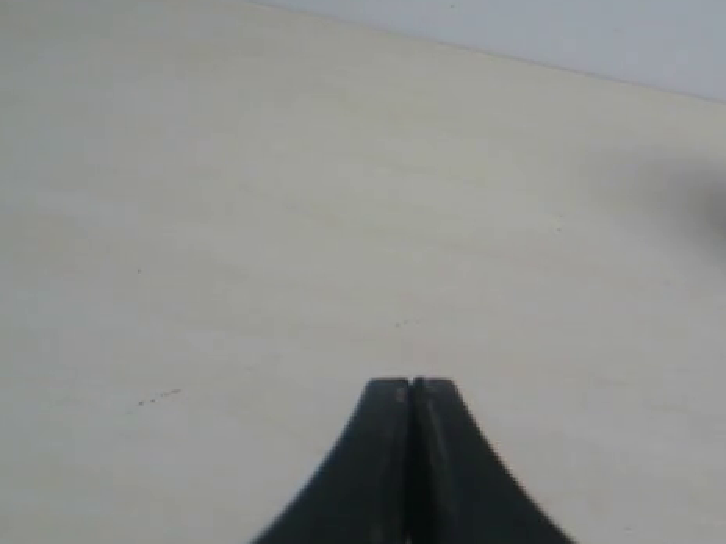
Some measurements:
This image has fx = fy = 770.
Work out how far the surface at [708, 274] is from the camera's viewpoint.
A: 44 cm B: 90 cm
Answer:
A
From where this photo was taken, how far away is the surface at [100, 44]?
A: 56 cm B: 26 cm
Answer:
A
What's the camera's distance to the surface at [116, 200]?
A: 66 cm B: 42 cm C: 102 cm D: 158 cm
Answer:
B
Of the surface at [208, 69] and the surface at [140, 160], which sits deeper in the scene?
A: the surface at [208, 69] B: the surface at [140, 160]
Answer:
A
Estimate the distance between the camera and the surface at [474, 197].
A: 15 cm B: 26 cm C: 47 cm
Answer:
C
